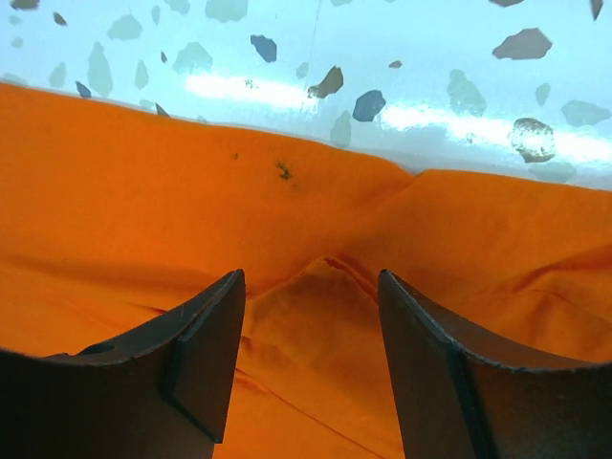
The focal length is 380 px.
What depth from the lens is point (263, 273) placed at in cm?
18.8

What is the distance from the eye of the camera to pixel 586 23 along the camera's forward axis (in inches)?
5.64

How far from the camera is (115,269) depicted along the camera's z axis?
0.709 ft

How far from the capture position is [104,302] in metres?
0.225

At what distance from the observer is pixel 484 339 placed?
0.265ft

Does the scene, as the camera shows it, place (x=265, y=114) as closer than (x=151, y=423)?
No

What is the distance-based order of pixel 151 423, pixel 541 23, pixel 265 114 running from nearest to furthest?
pixel 151 423
pixel 541 23
pixel 265 114

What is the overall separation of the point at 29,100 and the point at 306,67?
0.163 meters

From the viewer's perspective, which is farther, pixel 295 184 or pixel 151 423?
pixel 295 184

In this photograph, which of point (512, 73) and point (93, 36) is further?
point (93, 36)

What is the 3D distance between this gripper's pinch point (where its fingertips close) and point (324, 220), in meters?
0.036

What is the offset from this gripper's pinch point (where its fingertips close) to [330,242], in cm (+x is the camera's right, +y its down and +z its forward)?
(0.9, -1.5, 2.4)

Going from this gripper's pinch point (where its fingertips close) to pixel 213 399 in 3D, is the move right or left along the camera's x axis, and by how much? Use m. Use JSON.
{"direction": "left", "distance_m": 0.026}

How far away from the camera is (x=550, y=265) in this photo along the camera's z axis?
14.4 centimetres

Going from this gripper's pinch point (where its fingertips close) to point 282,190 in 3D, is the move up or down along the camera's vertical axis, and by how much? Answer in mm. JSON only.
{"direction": "up", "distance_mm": 39}

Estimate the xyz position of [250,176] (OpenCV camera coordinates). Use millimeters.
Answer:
(-31, -28, 182)

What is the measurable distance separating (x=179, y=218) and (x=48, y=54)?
0.392 feet

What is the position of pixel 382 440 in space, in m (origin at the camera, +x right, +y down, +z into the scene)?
(0.036, 0.107, 0.195)

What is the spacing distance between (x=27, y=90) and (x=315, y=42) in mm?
168

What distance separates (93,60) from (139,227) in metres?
0.092

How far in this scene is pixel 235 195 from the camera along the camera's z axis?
0.186 m

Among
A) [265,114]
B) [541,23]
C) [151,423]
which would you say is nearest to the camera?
[151,423]

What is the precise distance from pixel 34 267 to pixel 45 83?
0.364 ft

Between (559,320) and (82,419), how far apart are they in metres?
0.167

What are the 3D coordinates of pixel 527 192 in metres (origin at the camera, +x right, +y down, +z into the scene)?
(0.084, -0.017, 0.147)

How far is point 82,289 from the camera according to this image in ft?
0.742

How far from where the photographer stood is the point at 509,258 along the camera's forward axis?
0.485 ft
